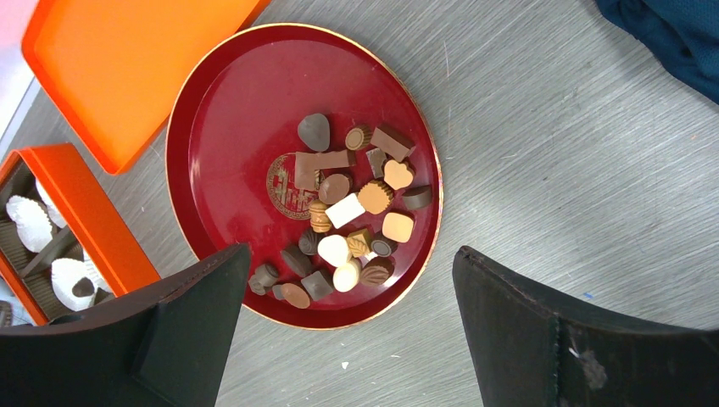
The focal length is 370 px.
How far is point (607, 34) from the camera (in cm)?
26.0
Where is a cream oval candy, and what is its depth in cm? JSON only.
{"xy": [345, 279], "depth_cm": 37.1}
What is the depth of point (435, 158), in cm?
30.0
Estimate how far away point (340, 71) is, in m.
0.331
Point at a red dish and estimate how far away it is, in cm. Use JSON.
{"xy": [288, 71], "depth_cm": 34.9}
